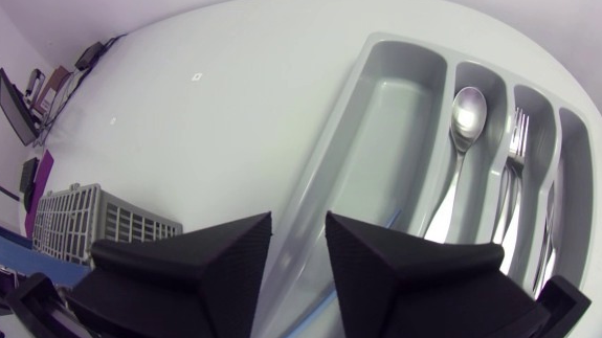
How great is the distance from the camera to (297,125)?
0.835 feet

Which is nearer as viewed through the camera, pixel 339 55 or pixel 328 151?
pixel 328 151

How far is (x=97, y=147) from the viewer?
36.5 cm

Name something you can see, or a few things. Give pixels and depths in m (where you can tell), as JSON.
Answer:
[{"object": "fork", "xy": [514, 135]}, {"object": "spoon", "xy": [465, 110], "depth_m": 0.184}]

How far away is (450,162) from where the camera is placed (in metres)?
0.192

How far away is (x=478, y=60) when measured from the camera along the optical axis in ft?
0.539

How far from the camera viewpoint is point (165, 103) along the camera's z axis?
0.340 metres

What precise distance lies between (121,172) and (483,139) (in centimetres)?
48.8

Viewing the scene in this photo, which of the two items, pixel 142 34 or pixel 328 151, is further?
pixel 142 34

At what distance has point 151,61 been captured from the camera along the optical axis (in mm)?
435

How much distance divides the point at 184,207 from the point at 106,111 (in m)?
0.410

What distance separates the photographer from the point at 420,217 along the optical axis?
139mm

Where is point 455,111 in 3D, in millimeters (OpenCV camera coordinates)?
(147, -53, 187)

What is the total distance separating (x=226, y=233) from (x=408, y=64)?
235mm

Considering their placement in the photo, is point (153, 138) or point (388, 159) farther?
point (153, 138)

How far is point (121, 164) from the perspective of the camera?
0.314 meters

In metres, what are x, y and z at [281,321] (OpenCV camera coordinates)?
(-0.017, 0.133, 0.176)

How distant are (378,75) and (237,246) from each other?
233mm
